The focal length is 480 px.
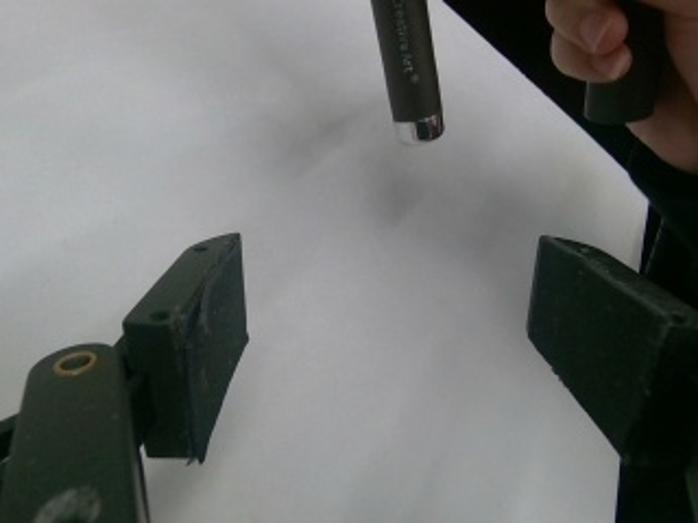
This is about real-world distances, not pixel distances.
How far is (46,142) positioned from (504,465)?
0.21 m

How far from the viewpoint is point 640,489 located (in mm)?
215

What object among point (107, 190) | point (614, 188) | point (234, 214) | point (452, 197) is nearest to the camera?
point (107, 190)

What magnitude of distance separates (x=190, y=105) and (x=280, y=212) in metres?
0.06

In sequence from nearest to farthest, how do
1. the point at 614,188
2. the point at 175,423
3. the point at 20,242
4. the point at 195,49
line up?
the point at 175,423 < the point at 20,242 < the point at 195,49 < the point at 614,188

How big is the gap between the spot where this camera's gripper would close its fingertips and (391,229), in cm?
11.4

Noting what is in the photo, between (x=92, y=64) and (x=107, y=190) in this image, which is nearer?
(x=107, y=190)

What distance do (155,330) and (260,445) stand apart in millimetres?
90

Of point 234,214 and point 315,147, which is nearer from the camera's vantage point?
point 234,214

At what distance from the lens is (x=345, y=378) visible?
17.2cm

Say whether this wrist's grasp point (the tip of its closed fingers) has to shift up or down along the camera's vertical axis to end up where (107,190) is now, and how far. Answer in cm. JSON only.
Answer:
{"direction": "up", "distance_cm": 2.6}

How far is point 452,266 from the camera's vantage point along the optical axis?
23.3 cm

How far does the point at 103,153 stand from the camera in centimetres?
16.7

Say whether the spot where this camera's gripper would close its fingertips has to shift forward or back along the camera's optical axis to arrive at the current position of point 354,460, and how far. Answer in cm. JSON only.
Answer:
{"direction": "forward", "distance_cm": 4.7}

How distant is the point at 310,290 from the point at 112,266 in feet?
0.23

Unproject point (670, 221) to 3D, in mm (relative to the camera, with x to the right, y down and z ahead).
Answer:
(146, -18, 216)

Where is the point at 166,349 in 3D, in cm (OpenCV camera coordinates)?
(-2.7, 1.3, 6.9)

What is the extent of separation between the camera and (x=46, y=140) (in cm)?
15.8

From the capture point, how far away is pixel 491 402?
20.3 cm

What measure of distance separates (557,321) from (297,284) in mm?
105

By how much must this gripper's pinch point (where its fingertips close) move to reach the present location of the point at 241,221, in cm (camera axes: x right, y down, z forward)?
(-5.0, -1.8, 7.1)

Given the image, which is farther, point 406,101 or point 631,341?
point 406,101

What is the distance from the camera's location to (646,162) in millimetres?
215

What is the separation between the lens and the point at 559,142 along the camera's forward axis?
364mm

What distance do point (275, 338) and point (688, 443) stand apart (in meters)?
0.12

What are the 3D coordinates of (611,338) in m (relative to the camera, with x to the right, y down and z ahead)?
(0.045, 0.013, 0.081)

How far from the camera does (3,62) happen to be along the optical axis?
16.5 cm
